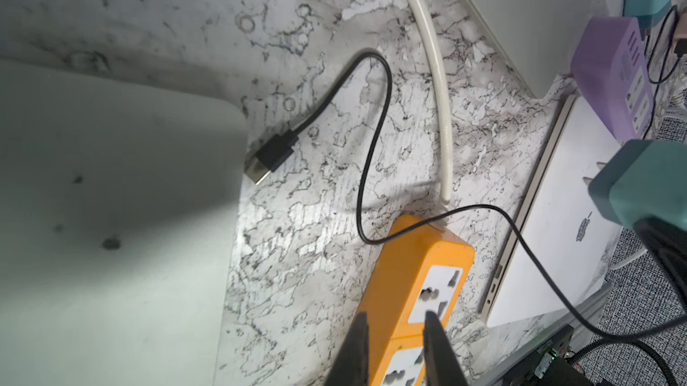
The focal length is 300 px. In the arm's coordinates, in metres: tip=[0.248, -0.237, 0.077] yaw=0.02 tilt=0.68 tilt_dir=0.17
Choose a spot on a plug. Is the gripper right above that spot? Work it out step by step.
Plug: at (277, 148)
Spot straight below the gripper: (303, 228)
Offset right in the picture ≈ -0.007 m
Offset up in the picture ≈ 0.040 m
Picture right, in the arm's axes = (cos(yaw), sin(yaw)) = (cos(0.02), sin(0.02)) = (1.000, 0.020)
Picture up, in the arm's axes = (-sin(yaw), cos(yaw)) = (-0.020, 1.000)
Move = offset right × picture right + offset up × picture up = -0.007 × (1.000, 0.020) + 0.040 × (-0.020, 1.000) = (-0.008, 0.040) m
Goal = tip + move = (0.248, -0.237) + (-0.008, 0.040) = (0.240, -0.197) m
Distance to move = √((-0.008)² + 0.040²) = 0.041 m
Lined up (within 0.02 m)? 0.041 ≥ 0.02, so no
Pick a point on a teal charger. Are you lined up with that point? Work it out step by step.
Teal charger: at (663, 180)
Spot straight below the gripper: (303, 228)
Offset right in the picture ≈ 0.119 m
Offset up in the picture ≈ 0.026 m
Picture right, in the arm's axes = (cos(yaw), sin(yaw)) = (cos(0.02), sin(0.02)) = (1.000, 0.020)
Picture up, in the arm's axes = (-sin(yaw), cos(yaw)) = (-0.020, 1.000)
Move = offset right × picture right + offset up × picture up = 0.119 × (1.000, 0.020) + 0.026 × (-0.020, 1.000) = (0.118, 0.028) m
Goal = tip + move = (0.248, -0.237) + (0.118, 0.028) = (0.366, -0.209) m
Distance to move = √(0.118² + 0.028²) = 0.121 m
Lined up (within 0.02 m)? 0.121 ≥ 0.02, so no
